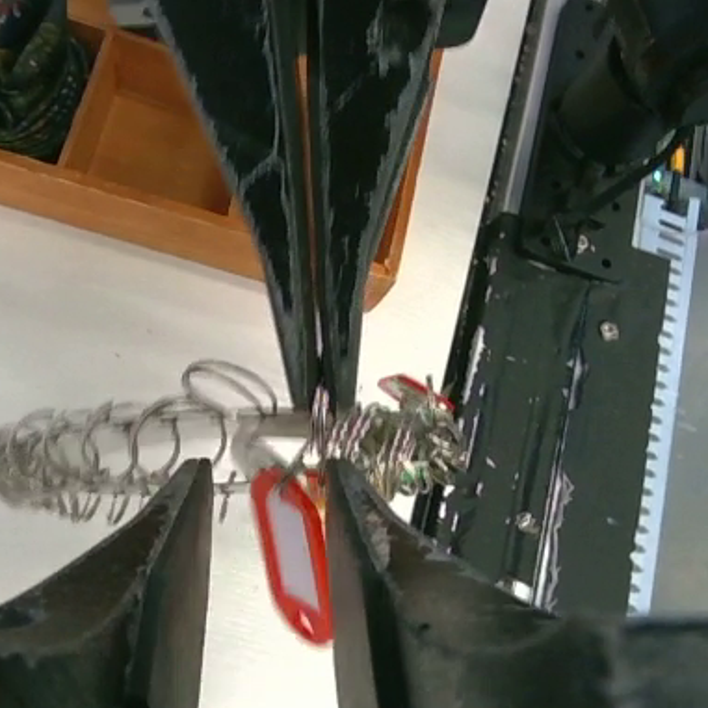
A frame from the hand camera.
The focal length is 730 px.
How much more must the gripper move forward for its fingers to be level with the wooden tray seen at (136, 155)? 26.9 centimeters
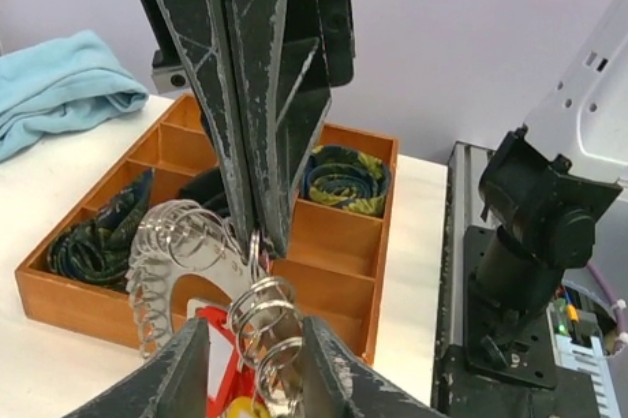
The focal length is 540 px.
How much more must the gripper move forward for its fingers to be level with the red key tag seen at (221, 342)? 0.7 centimeters
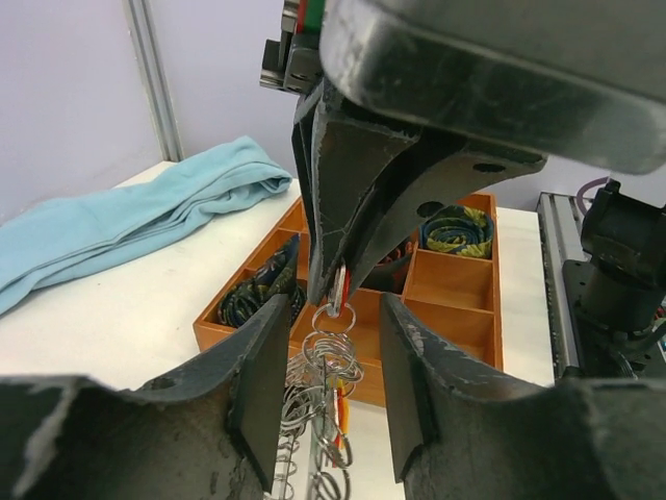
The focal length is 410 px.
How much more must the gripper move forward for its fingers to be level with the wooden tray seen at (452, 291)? 17.0 centimeters
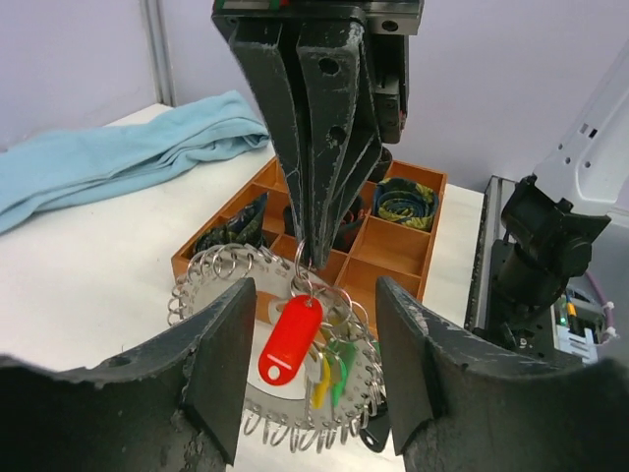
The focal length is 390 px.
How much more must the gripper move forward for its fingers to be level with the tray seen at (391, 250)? 22.0 centimeters
